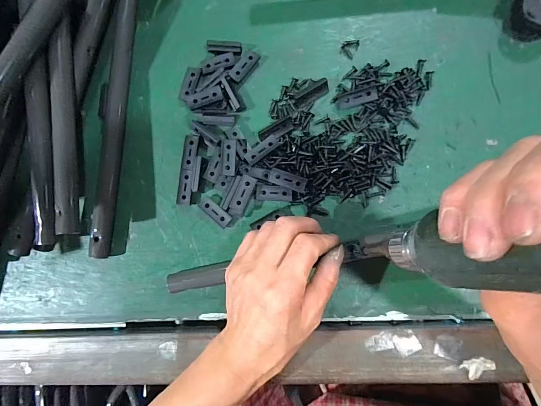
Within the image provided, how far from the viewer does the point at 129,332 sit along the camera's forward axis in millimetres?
314

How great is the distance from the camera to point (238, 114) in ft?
1.067

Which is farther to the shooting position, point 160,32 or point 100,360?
point 160,32

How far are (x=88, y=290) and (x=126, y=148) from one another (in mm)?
152

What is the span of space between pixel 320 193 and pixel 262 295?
0.409ft

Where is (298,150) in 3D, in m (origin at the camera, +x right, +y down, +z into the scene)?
(0.026, -0.050, 0.311)

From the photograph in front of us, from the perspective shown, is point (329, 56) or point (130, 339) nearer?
point (130, 339)

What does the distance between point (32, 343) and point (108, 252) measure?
0.400 ft

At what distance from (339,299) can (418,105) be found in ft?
0.654

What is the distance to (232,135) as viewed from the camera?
1.032 feet

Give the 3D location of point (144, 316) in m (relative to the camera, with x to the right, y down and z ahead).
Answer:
(-0.126, 0.113, 0.311)

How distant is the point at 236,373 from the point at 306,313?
71mm

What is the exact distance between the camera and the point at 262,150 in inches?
12.14

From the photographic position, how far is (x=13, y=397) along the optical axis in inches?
22.40

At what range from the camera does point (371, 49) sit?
1.073 ft

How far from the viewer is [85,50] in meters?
0.303

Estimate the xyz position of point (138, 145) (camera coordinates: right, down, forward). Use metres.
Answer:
(-0.139, -0.060, 0.328)

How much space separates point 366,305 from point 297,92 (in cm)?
21.3

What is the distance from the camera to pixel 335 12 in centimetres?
33.9

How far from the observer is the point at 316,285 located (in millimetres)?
246
